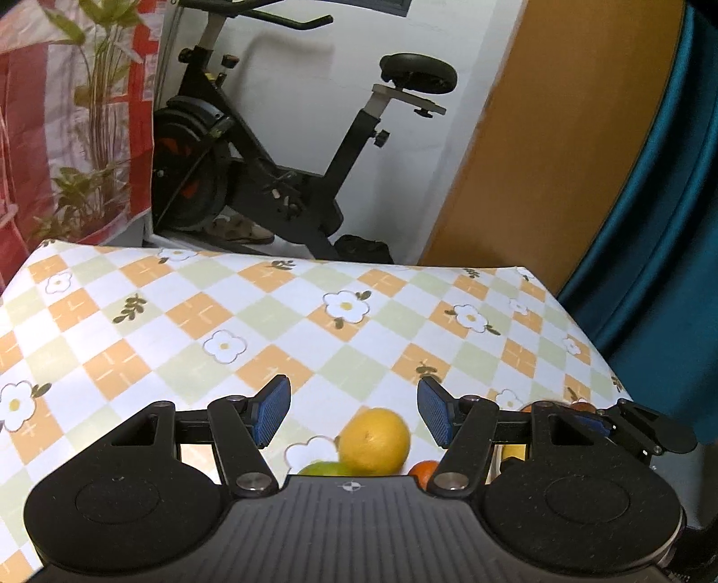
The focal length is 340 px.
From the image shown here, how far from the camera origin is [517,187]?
543 mm

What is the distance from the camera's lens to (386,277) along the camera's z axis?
479mm

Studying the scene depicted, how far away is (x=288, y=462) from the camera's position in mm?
247

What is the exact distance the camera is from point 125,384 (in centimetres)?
24.7

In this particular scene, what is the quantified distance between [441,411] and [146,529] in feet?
0.314

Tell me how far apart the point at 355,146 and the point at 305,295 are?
2.063 ft

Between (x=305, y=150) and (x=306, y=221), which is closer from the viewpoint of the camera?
(x=306, y=221)

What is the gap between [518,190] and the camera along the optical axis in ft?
1.791

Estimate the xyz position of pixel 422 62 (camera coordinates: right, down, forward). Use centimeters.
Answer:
(15.7, -54.4, 60.6)

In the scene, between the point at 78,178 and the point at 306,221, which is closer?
the point at 78,178

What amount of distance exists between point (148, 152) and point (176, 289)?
0.786 meters

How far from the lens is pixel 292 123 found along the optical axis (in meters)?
1.109

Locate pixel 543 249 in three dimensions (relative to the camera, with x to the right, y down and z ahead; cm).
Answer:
(38.7, -11.0, 60.3)

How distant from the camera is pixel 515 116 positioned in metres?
0.465

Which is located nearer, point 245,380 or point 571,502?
point 571,502

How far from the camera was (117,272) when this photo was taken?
342 millimetres

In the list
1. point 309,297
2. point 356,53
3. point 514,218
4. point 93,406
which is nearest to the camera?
point 93,406

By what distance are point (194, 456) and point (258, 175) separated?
0.712 metres

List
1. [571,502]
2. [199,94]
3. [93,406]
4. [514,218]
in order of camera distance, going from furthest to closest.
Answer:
[199,94]
[514,218]
[93,406]
[571,502]

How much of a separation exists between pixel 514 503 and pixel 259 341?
1.019 ft

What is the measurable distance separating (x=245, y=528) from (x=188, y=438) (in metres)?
0.056

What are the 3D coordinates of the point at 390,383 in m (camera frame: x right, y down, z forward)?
(0.038, 0.082, 0.336)

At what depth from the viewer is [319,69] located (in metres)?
0.968
